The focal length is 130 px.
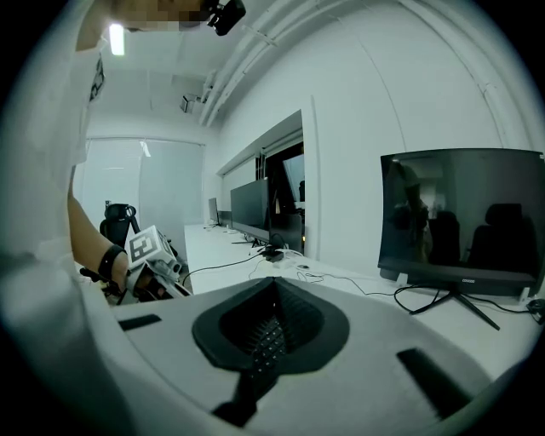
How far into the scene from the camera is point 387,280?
40.0 cm

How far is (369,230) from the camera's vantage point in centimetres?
55.0

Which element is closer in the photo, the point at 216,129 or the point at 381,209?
the point at 381,209

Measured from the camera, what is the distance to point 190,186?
231.6cm

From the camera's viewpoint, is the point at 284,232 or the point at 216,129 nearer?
the point at 284,232

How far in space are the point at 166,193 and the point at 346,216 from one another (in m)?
2.878

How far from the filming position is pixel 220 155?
2.349 m

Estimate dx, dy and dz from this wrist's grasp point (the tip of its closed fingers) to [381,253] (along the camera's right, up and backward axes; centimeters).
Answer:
(36.0, -7.0, -23.4)

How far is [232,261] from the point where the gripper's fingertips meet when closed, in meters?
0.657

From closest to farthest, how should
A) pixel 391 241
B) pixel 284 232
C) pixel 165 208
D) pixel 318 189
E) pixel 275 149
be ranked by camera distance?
pixel 391 241 → pixel 318 189 → pixel 284 232 → pixel 275 149 → pixel 165 208

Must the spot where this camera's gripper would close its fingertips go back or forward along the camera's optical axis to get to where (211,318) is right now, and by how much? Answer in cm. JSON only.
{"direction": "back", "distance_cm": 6.2}

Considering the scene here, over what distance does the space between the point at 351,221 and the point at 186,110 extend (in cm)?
361.0

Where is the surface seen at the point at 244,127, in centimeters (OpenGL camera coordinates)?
(-38.5, 117.3, -148.9)

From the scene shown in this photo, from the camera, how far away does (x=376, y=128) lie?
0.470 metres

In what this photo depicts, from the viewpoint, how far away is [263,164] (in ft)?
4.898

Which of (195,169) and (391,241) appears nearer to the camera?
(391,241)

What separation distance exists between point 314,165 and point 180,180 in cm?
258.8

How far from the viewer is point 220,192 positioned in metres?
2.657

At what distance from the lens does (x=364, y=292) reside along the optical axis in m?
0.366

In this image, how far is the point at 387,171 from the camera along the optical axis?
1.037ft

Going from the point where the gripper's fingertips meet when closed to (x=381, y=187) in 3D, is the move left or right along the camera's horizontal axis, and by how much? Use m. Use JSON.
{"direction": "right", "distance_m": 0.516}

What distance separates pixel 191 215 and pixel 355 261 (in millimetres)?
2746

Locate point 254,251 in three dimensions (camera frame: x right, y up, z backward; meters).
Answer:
(-0.125, -0.226, -0.793)

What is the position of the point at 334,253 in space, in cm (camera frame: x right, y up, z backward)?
(34.9, -21.7, -69.2)

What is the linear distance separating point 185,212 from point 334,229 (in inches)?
104.09

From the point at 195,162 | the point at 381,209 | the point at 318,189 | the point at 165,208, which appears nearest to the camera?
the point at 381,209

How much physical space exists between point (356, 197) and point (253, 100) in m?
1.748
